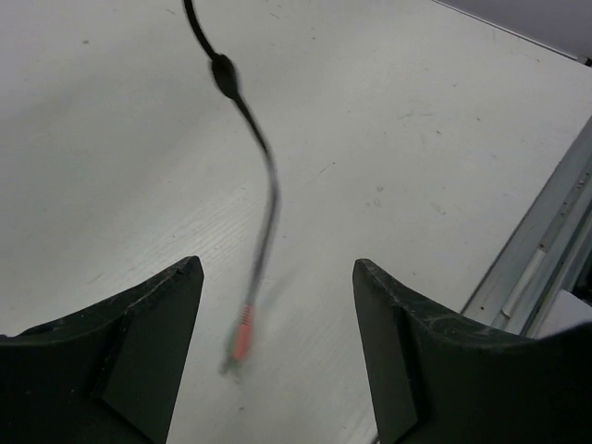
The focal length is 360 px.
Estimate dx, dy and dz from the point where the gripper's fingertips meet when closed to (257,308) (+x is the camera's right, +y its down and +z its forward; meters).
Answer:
(-0.017, 0.041, 0.105)

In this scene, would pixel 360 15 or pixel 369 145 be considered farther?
pixel 360 15

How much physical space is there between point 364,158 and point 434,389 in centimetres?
28.6

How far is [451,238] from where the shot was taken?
291 millimetres

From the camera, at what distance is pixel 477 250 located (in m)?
0.286

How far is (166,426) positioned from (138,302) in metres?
0.047

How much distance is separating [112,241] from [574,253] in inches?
14.32

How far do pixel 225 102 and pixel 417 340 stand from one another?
34.3 centimetres

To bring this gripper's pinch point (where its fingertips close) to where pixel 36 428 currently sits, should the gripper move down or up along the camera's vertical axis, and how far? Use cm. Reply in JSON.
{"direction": "down", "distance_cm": 1.8}

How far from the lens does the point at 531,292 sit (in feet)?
0.886

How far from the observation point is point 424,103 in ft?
1.248

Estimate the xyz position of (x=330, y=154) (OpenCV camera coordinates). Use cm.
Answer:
(3.8, -6.5, 33.5)

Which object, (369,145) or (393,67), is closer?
(369,145)

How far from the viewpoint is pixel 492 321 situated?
0.257 metres

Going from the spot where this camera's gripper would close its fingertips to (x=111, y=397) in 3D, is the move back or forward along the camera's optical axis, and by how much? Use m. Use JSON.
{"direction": "back", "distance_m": 0.071}

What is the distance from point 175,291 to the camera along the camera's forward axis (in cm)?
12.0

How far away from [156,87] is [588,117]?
455 millimetres

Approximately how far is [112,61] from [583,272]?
19.36 inches

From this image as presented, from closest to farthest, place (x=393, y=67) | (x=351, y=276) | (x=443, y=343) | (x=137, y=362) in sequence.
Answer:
(x=443, y=343) < (x=137, y=362) < (x=351, y=276) < (x=393, y=67)

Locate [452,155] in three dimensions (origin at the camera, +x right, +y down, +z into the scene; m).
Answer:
(0.154, -0.066, 0.341)

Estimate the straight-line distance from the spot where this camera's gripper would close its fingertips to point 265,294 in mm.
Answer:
115

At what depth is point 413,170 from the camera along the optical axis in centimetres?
32.9

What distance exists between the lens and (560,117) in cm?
37.7

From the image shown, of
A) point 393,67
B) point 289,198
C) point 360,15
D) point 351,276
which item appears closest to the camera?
point 351,276

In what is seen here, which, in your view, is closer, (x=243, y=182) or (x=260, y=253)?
(x=260, y=253)

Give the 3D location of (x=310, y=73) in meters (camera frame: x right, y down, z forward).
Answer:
(0.024, -0.168, 0.401)

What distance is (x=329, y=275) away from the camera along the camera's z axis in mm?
270
